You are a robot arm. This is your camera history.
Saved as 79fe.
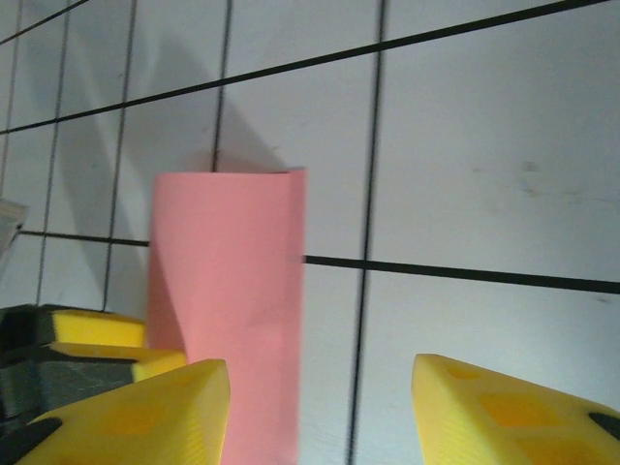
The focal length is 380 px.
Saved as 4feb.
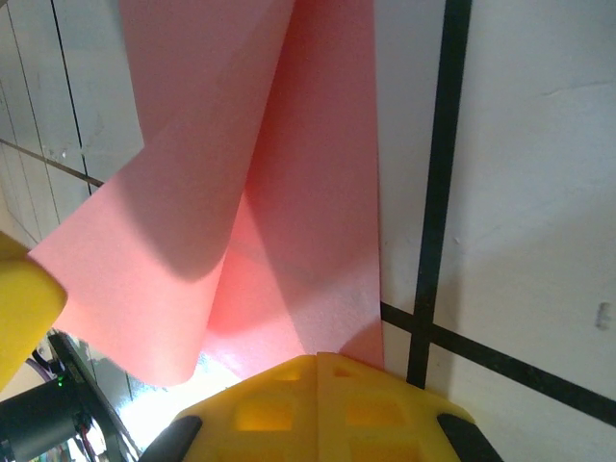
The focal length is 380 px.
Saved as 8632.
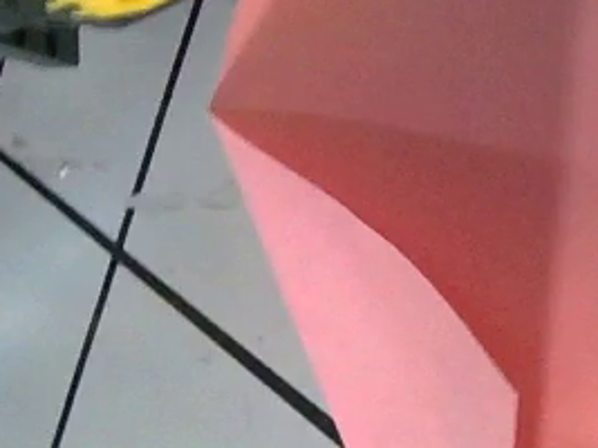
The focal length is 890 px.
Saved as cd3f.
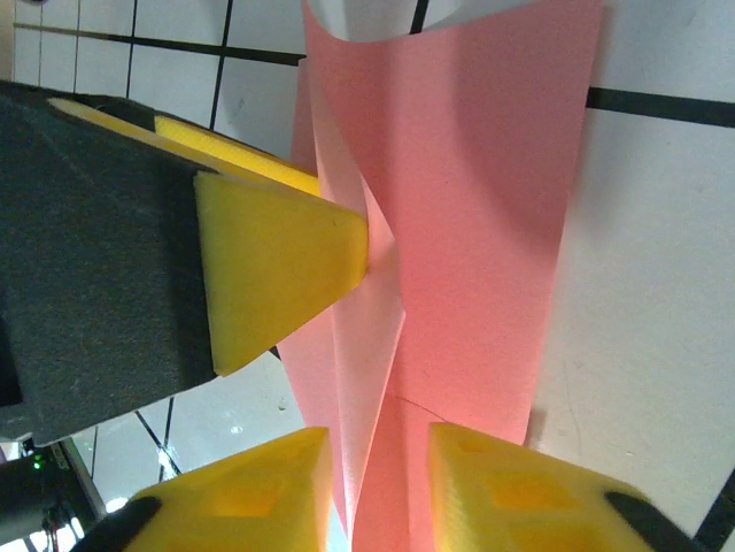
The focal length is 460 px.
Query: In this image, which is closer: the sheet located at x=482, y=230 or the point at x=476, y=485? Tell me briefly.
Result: The point at x=476, y=485.
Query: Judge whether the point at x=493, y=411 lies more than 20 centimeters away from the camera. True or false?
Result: false
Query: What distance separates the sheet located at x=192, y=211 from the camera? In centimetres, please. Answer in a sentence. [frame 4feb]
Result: Its depth is about 8.8 centimeters.
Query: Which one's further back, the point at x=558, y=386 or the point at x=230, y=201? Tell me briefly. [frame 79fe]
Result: Farther: the point at x=230, y=201
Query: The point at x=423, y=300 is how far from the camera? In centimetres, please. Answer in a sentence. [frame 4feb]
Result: That's 6.9 centimeters.
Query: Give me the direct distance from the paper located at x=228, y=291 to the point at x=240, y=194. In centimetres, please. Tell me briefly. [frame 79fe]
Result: Roughly 5.4 centimeters in a straight line.
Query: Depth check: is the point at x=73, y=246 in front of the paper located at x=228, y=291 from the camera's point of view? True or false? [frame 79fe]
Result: false
